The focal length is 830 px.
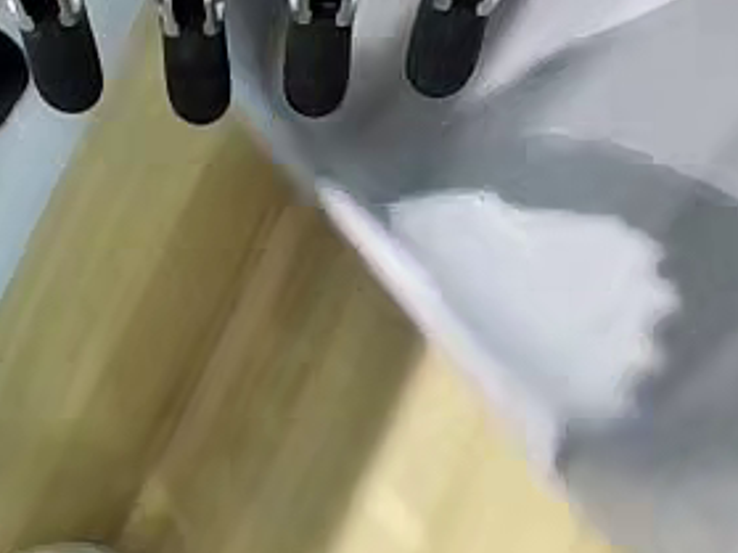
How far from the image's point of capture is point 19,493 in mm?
349

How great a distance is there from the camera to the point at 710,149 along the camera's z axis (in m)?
0.162

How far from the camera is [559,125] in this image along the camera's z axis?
0.591ft

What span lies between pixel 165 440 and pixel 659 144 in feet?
0.752

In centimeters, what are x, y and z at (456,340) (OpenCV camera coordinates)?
(1.4, 1.1, 14.3)

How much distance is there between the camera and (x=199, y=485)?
1.012 ft

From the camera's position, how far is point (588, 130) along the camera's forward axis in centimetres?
17.6

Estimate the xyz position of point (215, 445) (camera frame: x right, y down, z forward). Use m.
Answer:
(-0.057, 0.063, 0.307)

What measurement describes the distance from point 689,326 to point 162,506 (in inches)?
9.08

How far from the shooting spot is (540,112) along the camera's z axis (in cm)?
18.3

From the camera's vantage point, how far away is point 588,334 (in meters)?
0.161

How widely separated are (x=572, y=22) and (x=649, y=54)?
1.8 cm

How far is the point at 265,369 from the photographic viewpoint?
297mm

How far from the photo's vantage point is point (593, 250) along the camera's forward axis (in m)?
0.168

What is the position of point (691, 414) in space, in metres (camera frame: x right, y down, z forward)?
(0.051, 0.022, 0.142)

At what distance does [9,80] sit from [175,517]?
0.280 metres
